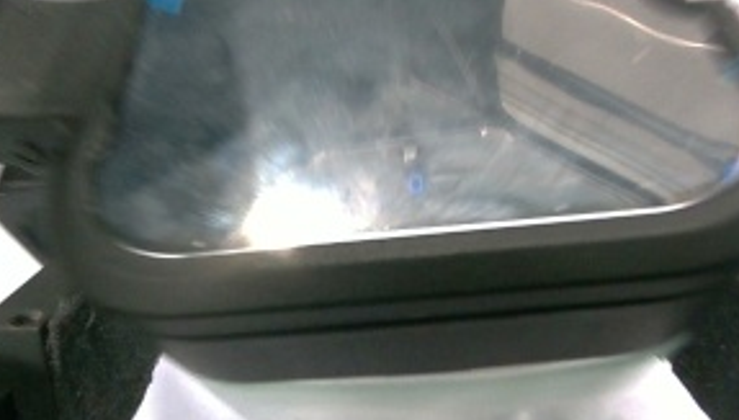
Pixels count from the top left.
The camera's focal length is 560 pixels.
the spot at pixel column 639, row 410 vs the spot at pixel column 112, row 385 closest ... The spot at pixel column 112, row 385
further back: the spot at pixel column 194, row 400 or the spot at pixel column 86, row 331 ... The spot at pixel column 194, row 400
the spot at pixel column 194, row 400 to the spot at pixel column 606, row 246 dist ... 11 cm
